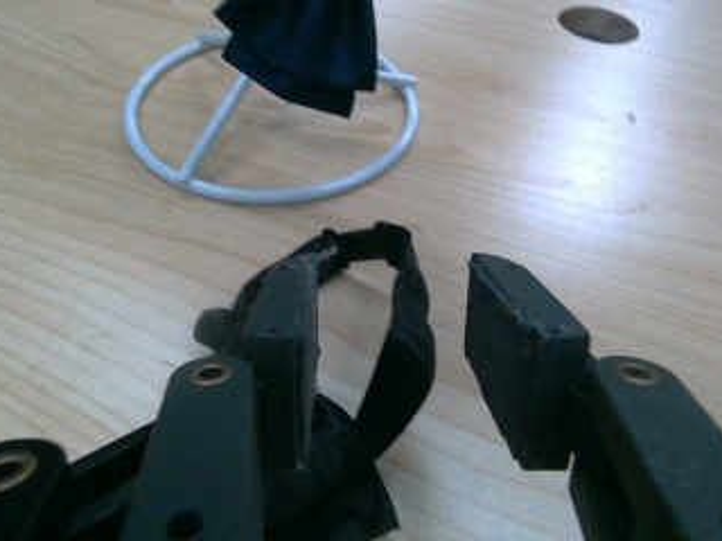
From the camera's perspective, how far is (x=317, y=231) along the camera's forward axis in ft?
0.618

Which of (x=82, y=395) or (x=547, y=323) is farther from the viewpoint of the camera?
(x=82, y=395)

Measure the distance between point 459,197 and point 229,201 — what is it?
9.4cm

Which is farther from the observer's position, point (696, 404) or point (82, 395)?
point (82, 395)

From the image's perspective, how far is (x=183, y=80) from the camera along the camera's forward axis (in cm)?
24.4

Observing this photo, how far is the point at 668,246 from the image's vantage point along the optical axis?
19.4 centimetres

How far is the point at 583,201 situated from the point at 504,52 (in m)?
0.118

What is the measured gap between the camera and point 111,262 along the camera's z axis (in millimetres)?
174

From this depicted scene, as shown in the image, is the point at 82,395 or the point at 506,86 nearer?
the point at 82,395

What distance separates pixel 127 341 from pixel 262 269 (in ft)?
0.164

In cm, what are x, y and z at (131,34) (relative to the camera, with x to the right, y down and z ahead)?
(-12.7, -13.1, 26.8)

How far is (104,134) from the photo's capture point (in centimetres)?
21.5

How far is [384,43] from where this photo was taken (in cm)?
27.6

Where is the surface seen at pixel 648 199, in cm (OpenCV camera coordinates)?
(12.3, -3.0, 21.0)

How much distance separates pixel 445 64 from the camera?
266 millimetres

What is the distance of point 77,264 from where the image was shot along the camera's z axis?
17.2 cm

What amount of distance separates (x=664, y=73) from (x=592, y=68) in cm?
4.1

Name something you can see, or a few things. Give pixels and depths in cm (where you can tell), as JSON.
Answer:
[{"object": "looped strap", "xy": [391, 339]}, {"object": "light wooden table", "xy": [668, 226], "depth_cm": 20.1}]
